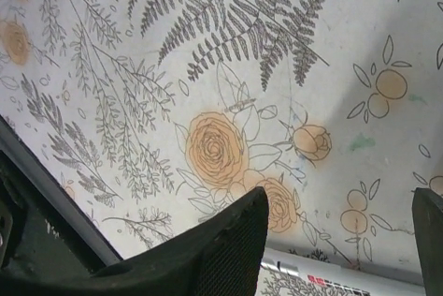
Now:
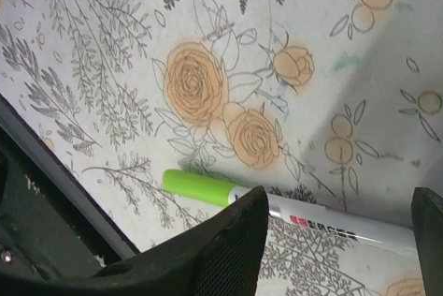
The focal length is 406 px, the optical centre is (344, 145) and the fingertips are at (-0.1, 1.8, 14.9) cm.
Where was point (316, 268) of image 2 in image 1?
out of view
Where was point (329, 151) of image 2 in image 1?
[345, 221]
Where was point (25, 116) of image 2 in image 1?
[47, 165]
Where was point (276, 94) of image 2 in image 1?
[294, 166]
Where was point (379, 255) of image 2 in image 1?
out of view
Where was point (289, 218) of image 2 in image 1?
[306, 277]
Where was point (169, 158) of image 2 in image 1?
[190, 215]
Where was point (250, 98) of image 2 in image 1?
[269, 168]
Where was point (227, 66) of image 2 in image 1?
[248, 136]
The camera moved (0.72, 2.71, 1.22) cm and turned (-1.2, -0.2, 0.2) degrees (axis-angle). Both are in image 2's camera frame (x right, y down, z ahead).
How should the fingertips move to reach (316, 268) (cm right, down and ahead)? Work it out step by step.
Match in image 1: out of view, so can't triangulate
Depth by eye: about 18.1 cm
Right of the camera = (x - centre x) * depth / focal length = (316 - 344) * 18.1 / 406 = -1.2 cm
Down from the camera = (y - centre y) * depth / focal length = (268 - 145) * 18.1 / 406 = 5.5 cm
Offset = (right, down, depth) - fingertips = (-1.2, 5.5, 18.1) - (-0.1, 1.8, 14.9) = (-1.1, 3.7, 3.2) cm
Between the fingers? no
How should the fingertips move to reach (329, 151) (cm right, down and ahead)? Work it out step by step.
Match in image 1: (345, 221)
Lens distortion: small
Corrected for the turn = (345, 221) rotated by (1.2, 0.2, -0.2) degrees = (347, 212)
Parallax in y = 212 - 151 = 61 px
Pixels from centre = 212 - 145 = 67 px
Depth = (focal length * move down - pixels from centre * move ahead) / parallax = (406 * 2.71 - 67 * 1.22) / 61 = (1100.26 - 81.74) / 61 = 1018.52 / 61 = 16.7 cm
Right of the camera = (x - centre x) * depth / focal length = (329 - 344) * 16.7 / 406 = -0.6 cm
Down from the camera = (y - centre y) * depth / focal length = (151 - 145) * 16.7 / 406 = 0.2 cm
Offset = (right, down, depth) - fingertips = (-0.6, 0.2, 16.7) - (-0.1, 1.8, 14.9) = (-0.5, -1.6, 1.8) cm
Between the fingers? no
